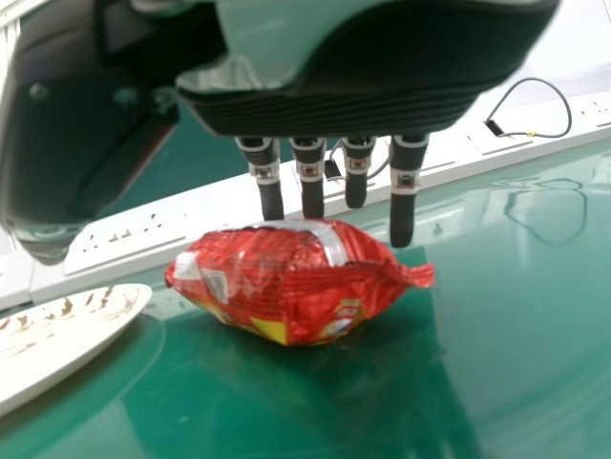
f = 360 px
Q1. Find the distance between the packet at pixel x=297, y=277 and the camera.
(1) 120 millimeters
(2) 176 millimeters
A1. (1) 120 millimeters

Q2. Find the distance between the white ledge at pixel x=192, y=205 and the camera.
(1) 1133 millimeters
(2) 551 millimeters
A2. (2) 551 millimeters

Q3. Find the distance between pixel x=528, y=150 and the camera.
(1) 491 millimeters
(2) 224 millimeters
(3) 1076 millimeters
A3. (1) 491 millimeters

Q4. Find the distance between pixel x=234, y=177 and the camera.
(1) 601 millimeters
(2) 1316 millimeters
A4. (1) 601 millimeters

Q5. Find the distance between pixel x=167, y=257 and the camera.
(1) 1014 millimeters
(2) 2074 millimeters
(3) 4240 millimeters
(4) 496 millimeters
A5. (4) 496 millimeters

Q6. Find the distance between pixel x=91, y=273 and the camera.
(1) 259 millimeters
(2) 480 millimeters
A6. (2) 480 millimeters

